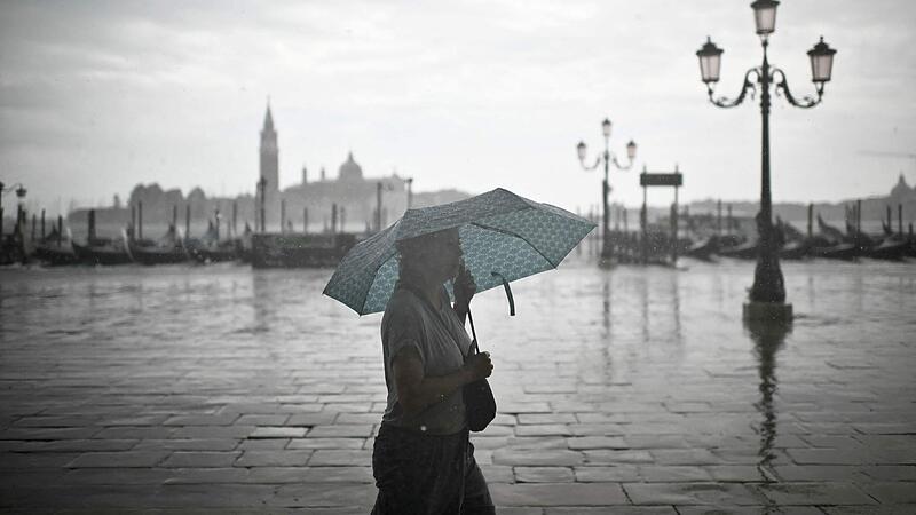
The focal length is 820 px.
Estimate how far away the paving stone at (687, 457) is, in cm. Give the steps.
Edge pixels: (652, 457), (714, 455)
Actual span ≈ 33.9 cm
Span in pixels = √((714 − 652)² + (457 − 455)²) = 62 px
Depth = focal length × actual span / span in pixels = 820 × 33.9 / 62 = 448.4 cm
